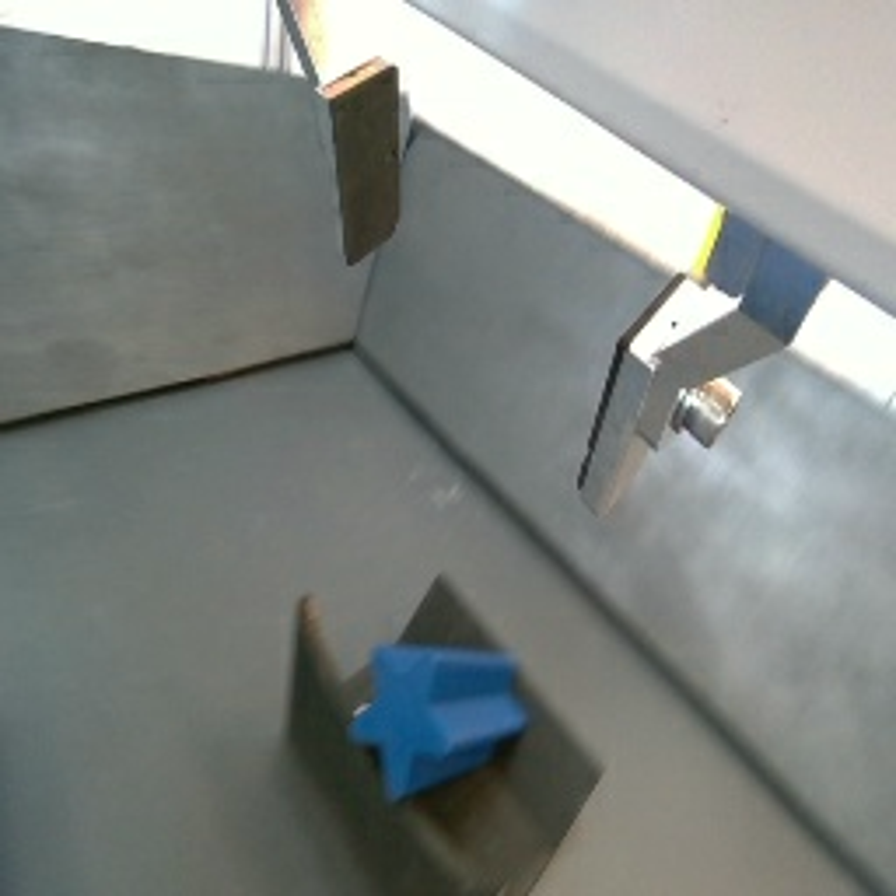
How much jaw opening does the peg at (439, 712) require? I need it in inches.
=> 2.3
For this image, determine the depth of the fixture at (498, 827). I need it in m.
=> 0.269
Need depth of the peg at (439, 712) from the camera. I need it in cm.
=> 21.0
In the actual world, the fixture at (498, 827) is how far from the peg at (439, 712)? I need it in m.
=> 0.092
